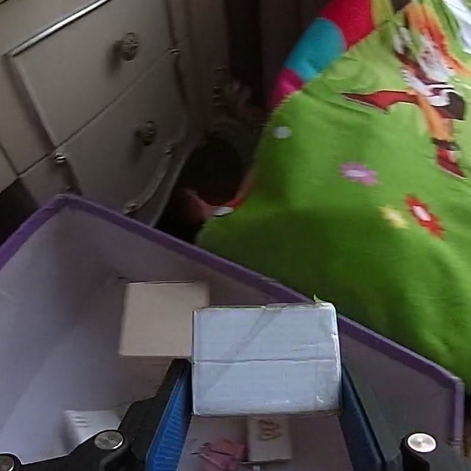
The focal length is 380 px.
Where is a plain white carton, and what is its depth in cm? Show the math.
Position in the image: (270, 359)
Opposite edges: (193, 362), (339, 357)
Size in the image = √((339 − 193)² + (362 − 357)²) = 146 px
Physical size ≈ 4.4 cm
Depth = focal length × physical size ÷ size in the image = 380 × 4.4 ÷ 146 = 11.5 cm
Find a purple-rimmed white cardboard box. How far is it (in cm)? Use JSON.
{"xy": [24, 348], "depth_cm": 27.3}
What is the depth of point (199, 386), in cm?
10.6
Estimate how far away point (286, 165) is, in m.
0.227
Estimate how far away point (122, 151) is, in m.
0.378
